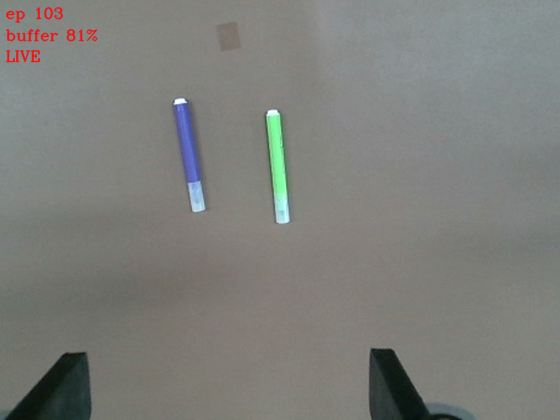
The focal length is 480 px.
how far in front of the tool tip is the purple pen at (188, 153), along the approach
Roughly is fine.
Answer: About 0.39 meters.
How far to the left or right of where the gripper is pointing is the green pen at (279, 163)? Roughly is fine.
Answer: 0.03 meters to the right.
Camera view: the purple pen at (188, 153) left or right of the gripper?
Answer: Left.
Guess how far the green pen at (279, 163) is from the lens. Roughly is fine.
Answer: About 0.55 meters.
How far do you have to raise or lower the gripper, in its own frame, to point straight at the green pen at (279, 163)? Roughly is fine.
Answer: 0.05 meters up.
